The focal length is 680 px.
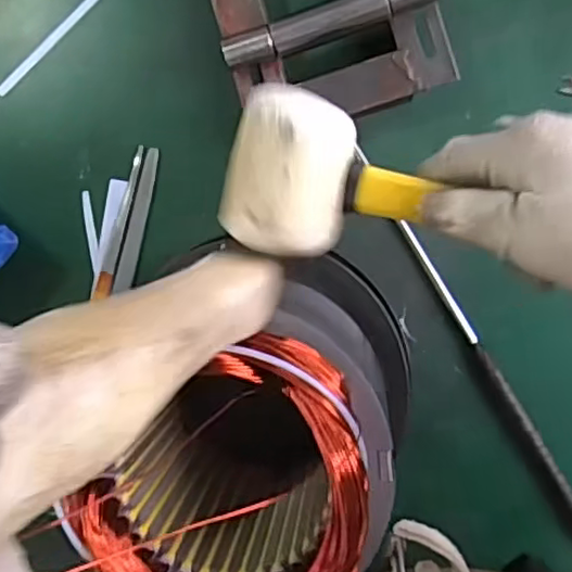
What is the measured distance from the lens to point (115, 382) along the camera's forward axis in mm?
146

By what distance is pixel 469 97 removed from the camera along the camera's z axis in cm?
44.2

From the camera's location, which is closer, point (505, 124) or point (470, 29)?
point (505, 124)

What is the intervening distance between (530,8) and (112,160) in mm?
298

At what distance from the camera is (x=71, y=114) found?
0.478 meters

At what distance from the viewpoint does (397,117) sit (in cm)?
45.4

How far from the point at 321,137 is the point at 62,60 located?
0.282 m

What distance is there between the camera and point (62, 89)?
0.477 metres

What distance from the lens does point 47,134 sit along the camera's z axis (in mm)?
483

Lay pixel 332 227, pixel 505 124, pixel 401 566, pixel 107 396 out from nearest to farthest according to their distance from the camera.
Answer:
pixel 107 396 → pixel 505 124 → pixel 332 227 → pixel 401 566

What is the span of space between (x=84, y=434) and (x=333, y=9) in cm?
33.6

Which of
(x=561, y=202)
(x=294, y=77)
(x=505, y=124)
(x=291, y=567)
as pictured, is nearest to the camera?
(x=561, y=202)

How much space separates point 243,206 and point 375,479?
5.49 inches

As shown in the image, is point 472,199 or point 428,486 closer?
point 472,199

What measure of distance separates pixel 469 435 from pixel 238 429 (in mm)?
151

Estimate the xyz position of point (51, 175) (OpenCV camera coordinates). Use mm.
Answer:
(-170, -80, 482)

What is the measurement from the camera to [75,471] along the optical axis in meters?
0.134

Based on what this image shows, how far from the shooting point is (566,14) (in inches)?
16.95

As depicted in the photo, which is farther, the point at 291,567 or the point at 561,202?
the point at 291,567

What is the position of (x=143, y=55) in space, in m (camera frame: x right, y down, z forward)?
(-0.100, -0.162, 0.464)

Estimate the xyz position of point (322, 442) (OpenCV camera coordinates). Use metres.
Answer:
(0.015, 0.065, 0.296)

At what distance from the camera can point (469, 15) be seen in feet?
1.440

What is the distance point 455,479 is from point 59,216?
0.323 m
